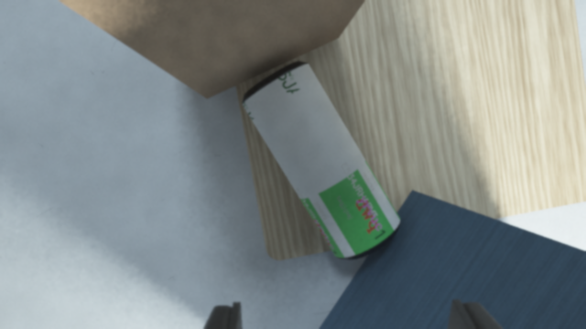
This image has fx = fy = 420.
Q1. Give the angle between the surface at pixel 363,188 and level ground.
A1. 27°

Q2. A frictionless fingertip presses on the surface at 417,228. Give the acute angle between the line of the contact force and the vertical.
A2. 90°

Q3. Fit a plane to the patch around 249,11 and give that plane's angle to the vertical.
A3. 0°

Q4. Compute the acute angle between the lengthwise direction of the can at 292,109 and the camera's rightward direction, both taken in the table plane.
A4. 59°

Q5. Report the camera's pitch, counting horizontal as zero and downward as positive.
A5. 85°

